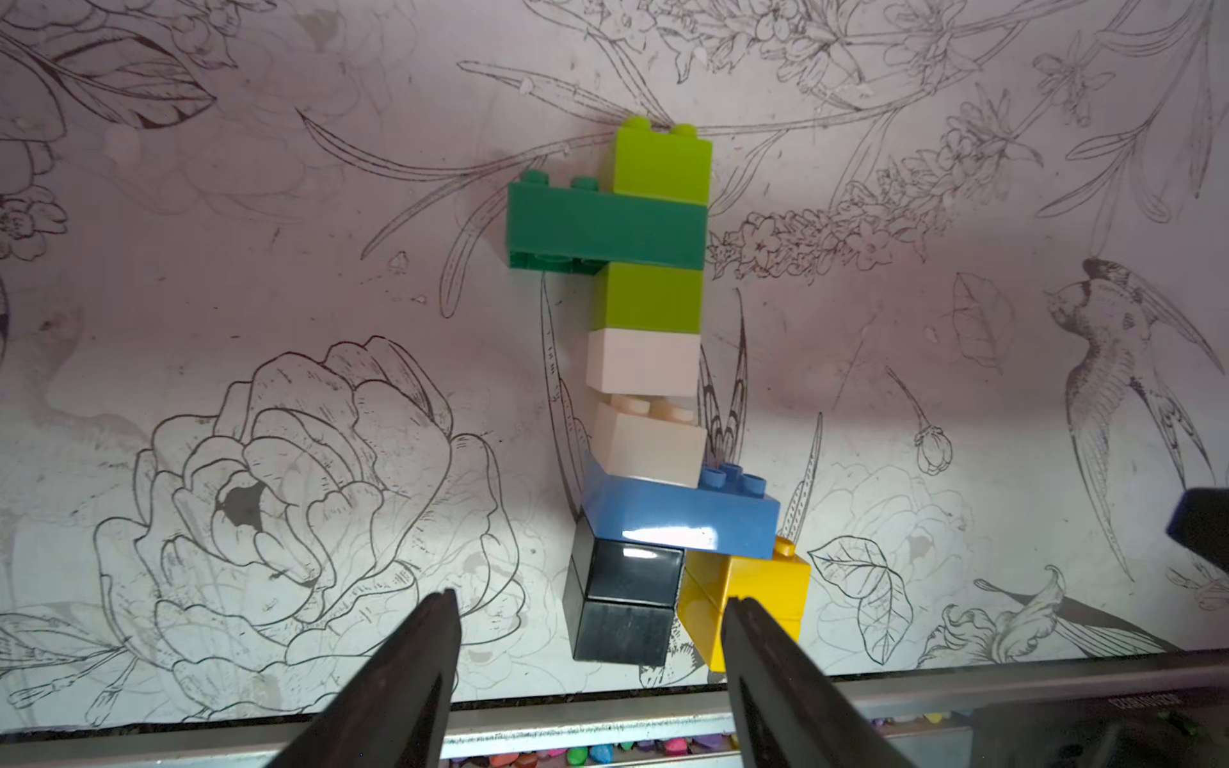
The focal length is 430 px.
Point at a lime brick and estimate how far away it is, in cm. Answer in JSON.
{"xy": [646, 297], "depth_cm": 13.7}
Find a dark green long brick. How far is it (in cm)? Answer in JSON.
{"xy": [578, 228], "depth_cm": 13.2}
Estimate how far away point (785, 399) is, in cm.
18.2
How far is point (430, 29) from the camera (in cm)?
14.9
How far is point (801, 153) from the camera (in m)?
0.176
